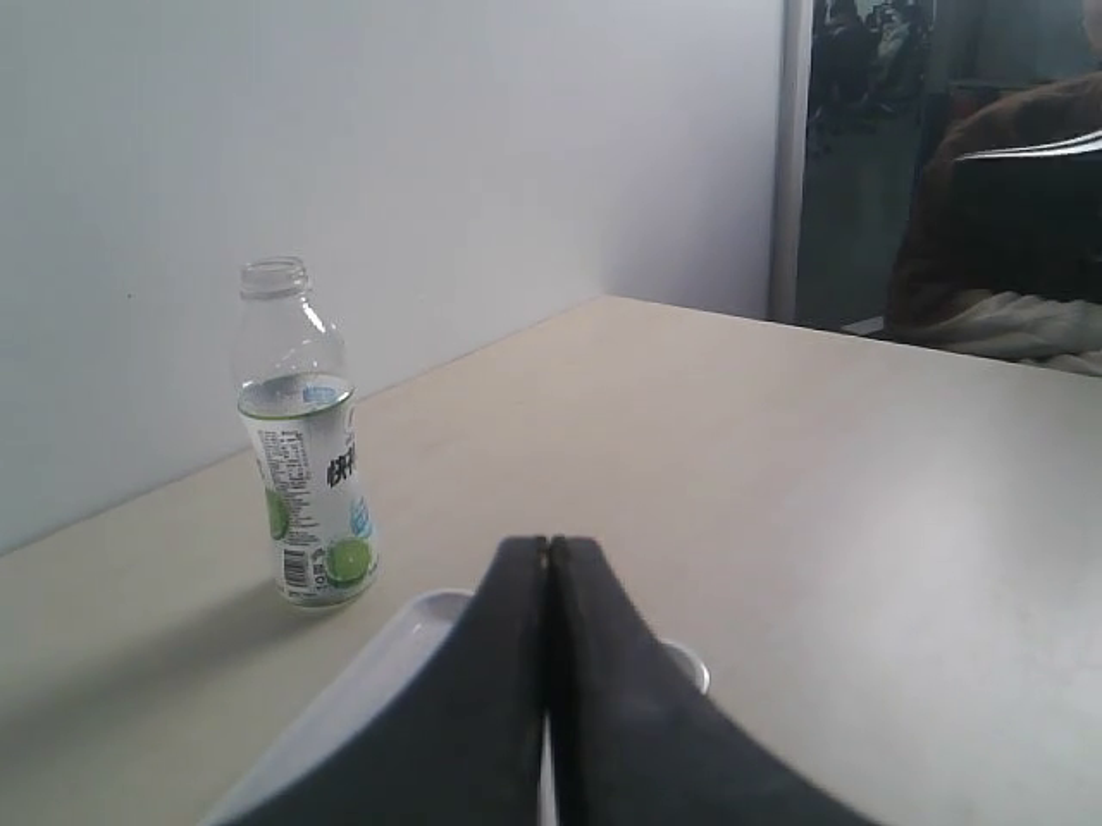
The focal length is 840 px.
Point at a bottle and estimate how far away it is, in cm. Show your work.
Position in the image: (297, 391)
Edges: (276, 259), (325, 607)
Apparent size = sqrt((325 - 276)**2 + (607 - 259)**2) = 351 px
Real size ~ 22.4 cm
Distance from the camera = focal length * real size / apparent size = 840 * 22.4 / 351 = 53.6 cm
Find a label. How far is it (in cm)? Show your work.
Position in the image: (319, 520)
Edges: (268, 512), (361, 496)
Apparent size = sqrt((361 - 268)**2 + (512 - 496)**2) = 94 px
Real size ~ 5.8 cm
Distance from the camera = focal length * real size / apparent size = 840 * 5.8 / 94 = 51.8 cm
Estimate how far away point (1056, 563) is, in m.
0.563
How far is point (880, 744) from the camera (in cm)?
43.0
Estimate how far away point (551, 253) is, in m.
1.072
